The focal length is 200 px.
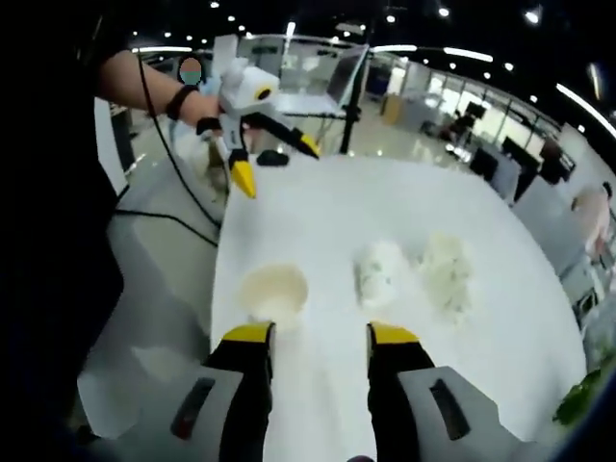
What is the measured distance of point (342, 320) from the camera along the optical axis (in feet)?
0.913

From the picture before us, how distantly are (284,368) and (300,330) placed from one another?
60mm

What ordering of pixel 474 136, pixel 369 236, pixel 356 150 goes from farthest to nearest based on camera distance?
1. pixel 474 136
2. pixel 356 150
3. pixel 369 236

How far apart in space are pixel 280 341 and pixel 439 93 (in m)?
6.124

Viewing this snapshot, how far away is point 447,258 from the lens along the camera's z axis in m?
0.298

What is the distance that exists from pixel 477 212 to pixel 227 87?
808mm

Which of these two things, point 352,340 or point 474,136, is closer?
point 352,340

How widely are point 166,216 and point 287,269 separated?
213 millimetres

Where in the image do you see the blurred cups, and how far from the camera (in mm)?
[449, 274], 311 mm

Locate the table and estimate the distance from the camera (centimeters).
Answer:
(337, 221), 42.7 centimeters

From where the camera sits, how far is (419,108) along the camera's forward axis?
159.18 inches

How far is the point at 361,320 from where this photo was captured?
0.282 m

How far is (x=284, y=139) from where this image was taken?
0.314 m

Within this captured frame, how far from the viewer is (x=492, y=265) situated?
399 millimetres

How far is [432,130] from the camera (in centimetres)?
428.3

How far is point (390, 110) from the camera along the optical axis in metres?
4.377

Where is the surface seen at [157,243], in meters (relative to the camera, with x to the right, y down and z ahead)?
(-0.233, 0.012, 0.229)

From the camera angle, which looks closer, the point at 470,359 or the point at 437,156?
the point at 470,359

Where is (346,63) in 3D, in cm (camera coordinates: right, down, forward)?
(9.9, -59.6, 52.0)
